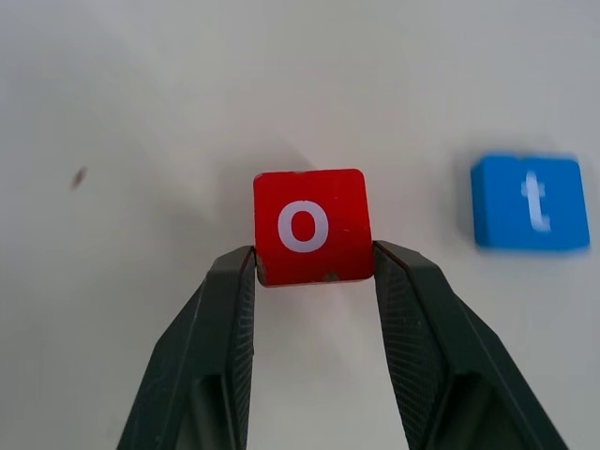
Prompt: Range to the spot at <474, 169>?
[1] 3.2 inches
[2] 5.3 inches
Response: 2

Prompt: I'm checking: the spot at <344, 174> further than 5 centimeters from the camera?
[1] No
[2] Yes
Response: 2

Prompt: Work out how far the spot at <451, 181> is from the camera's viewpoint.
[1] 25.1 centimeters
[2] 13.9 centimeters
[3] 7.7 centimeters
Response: 2

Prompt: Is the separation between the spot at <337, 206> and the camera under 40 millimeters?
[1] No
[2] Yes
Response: 1

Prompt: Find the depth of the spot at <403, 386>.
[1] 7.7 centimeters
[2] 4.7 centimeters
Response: 1

